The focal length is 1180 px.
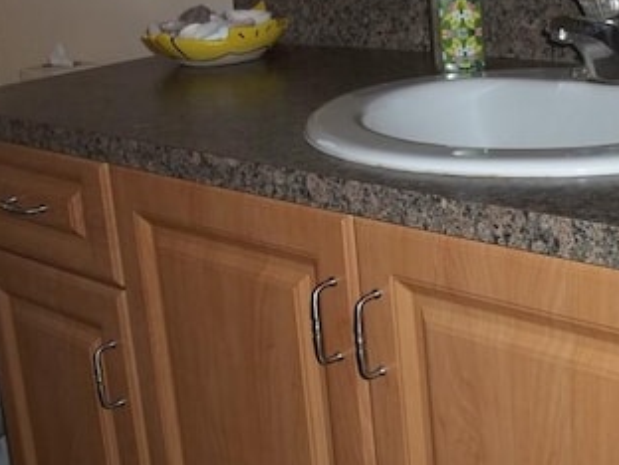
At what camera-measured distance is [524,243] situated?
3.14ft

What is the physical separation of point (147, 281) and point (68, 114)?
277 millimetres

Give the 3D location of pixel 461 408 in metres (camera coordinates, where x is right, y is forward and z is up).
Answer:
(0.14, 1.10, -0.16)

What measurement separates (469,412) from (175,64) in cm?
102

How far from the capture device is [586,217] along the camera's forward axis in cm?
91

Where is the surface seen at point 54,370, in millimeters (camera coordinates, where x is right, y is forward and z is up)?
(-353, 1710, -191)

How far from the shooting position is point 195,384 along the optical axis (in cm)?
144

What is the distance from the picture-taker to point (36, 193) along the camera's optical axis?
160 centimetres

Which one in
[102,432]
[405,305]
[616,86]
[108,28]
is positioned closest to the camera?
[405,305]

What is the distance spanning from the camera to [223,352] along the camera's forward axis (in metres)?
1.37

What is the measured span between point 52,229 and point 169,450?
329mm

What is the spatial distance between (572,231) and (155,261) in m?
0.64

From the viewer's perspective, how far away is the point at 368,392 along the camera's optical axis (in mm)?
1187

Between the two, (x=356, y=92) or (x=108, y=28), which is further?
(x=108, y=28)

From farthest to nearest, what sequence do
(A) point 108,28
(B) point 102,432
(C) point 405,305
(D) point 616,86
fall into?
(A) point 108,28
(B) point 102,432
(D) point 616,86
(C) point 405,305

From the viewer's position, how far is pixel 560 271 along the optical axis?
3.11ft

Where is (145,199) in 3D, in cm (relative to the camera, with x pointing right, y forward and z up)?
(-19, 139, 4)

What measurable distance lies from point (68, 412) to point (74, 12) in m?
1.05

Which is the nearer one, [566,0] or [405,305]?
[405,305]

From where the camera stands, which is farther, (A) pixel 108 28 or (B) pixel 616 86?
(A) pixel 108 28

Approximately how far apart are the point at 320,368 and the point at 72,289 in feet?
1.57

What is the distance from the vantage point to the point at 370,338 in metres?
1.16

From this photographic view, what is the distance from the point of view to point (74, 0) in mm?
2463
